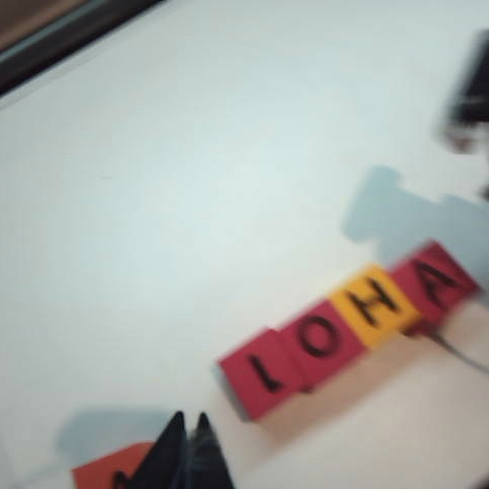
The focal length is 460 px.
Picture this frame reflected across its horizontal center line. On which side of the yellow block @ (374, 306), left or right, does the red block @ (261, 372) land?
Left.
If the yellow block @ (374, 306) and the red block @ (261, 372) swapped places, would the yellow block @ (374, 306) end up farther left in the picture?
Yes.
